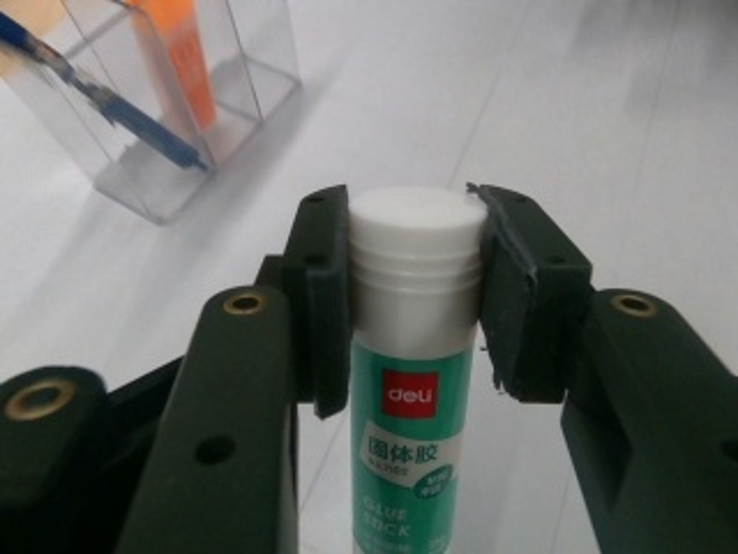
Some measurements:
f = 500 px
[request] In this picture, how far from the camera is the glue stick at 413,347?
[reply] Somewhere near 9.9 cm.
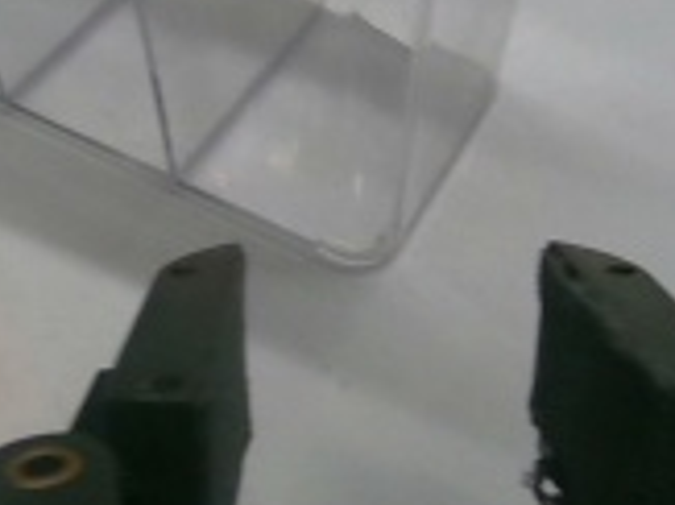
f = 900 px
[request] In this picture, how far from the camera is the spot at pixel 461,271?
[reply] Somewhere near 16.3 cm.
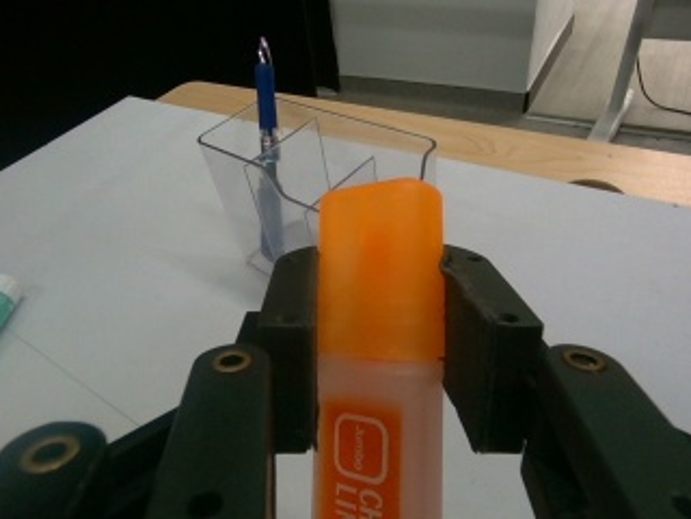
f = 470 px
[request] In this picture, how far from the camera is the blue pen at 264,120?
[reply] Somewhere near 29.0 cm.
